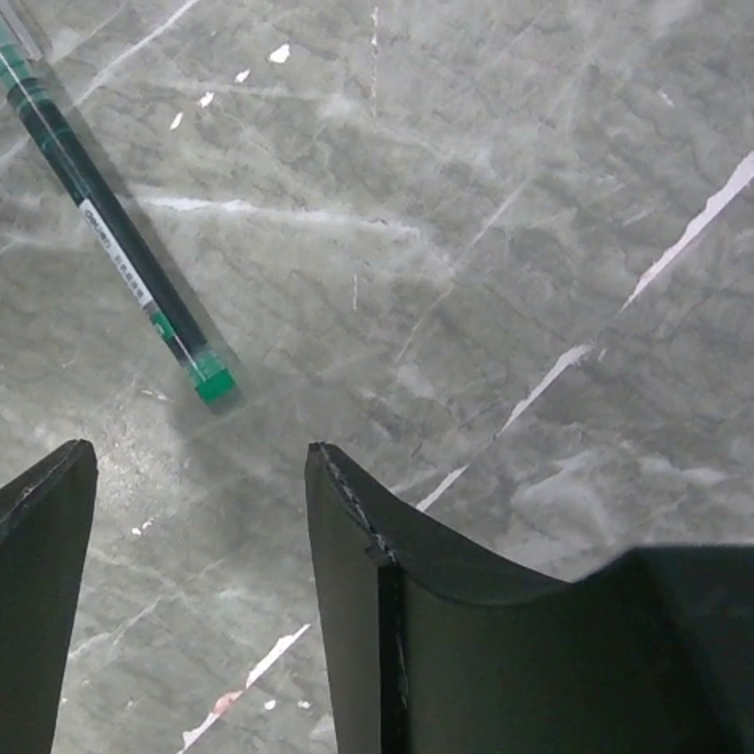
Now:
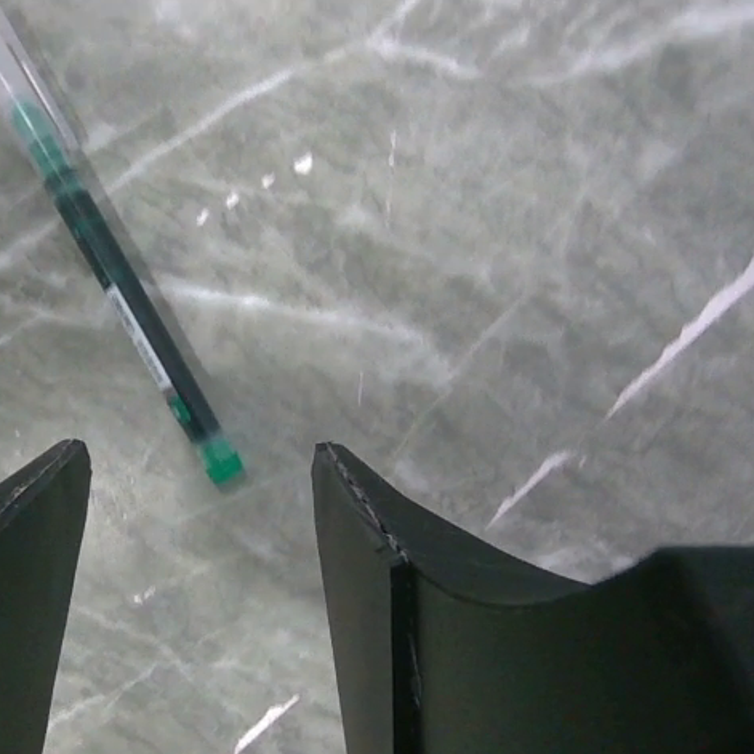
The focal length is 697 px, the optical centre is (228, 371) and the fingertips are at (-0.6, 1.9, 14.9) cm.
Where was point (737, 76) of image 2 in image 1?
out of view
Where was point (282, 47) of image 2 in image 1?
out of view
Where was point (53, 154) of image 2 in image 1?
[14, 65]
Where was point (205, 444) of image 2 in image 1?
[194, 363]
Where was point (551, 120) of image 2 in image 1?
out of view
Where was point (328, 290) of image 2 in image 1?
[315, 188]
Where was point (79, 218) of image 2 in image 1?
[45, 131]
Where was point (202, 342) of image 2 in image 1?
[184, 255]
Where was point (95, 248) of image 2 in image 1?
[64, 163]
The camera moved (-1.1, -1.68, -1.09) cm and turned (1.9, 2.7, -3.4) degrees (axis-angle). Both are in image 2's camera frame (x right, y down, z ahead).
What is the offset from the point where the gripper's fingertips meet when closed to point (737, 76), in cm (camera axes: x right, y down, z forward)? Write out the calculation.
Same point in image 1: out of view, so can't triangulate
Depth ≈ 16.7 cm
Right of the camera ≈ 12.4 cm
Down from the camera ≈ -7.2 cm
From the fingertips = (right, down, depth) − fingertips = (12.4, -7.2, 16.7) − (-0.6, 1.9, 14.9) = (13.0, -9.1, 1.8) cm
Would the fingertips close on that exact spot? no
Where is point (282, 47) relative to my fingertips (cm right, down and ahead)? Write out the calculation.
Same point in image 1: out of view, so can't triangulate
Depth ≈ 18.1 cm
Right of the camera = (x − centre x) × depth ÷ focal length = (282 − 228) × 18.1 ÷ 697 = 1.4 cm
Down from the camera = (y − centre y) × depth ÷ focal length = (47 − 371) × 18.1 ÷ 697 = -8.4 cm
From the fingertips = (right, down, depth) − fingertips = (1.4, -8.4, 18.1) − (-0.6, 1.9, 14.9) = (2.0, -10.3, 3.2) cm
Would the fingertips close on that exact spot? no
